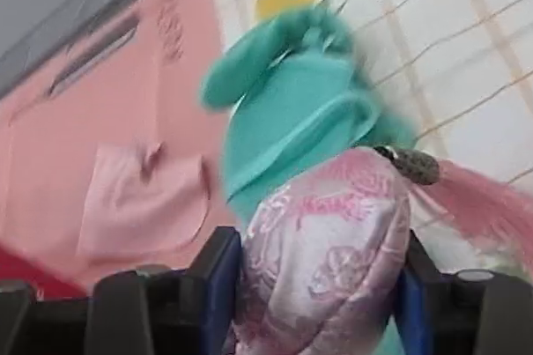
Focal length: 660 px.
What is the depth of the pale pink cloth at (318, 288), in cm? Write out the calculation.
Actual span ≈ 3.1 cm
Opposite edges: (241, 272), (391, 304)
Span in the image = √((391 - 241)² + (304 - 272)²) = 153 px
Distance from the camera = focal length · actual span / span in the image = 660 · 3.1 / 153 = 13.4 cm
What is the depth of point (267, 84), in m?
0.365
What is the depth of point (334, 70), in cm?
33.9
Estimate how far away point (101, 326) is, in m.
0.082
